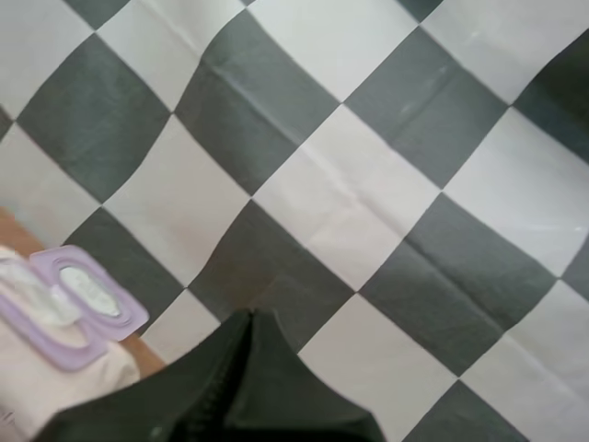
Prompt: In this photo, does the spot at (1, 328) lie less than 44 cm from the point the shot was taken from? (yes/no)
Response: yes

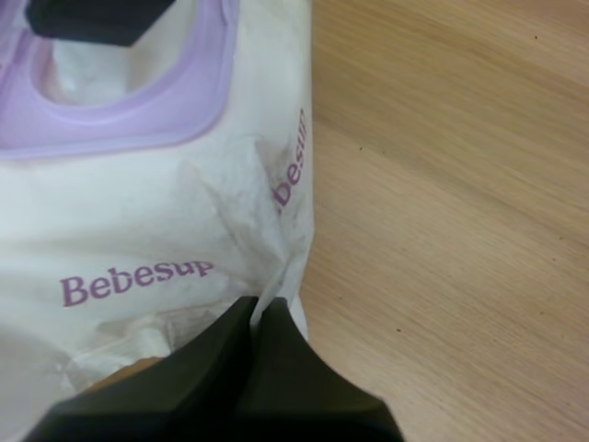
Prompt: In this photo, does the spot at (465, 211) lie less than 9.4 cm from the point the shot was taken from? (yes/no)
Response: no

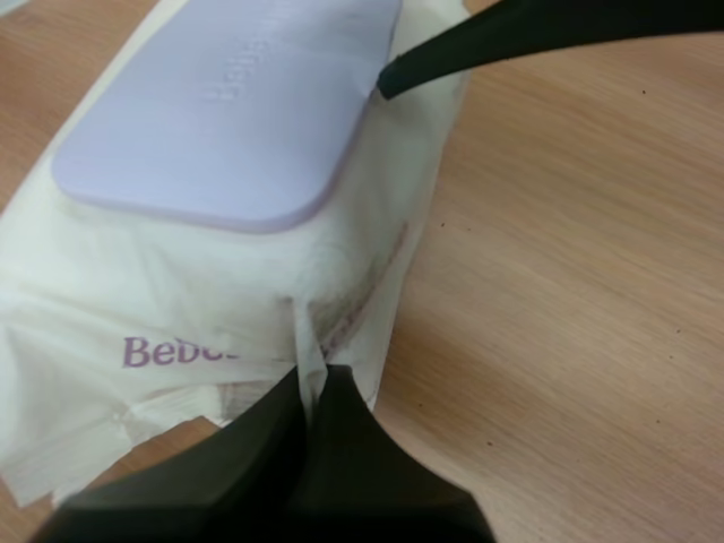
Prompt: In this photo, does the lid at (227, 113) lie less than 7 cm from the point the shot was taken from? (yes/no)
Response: no

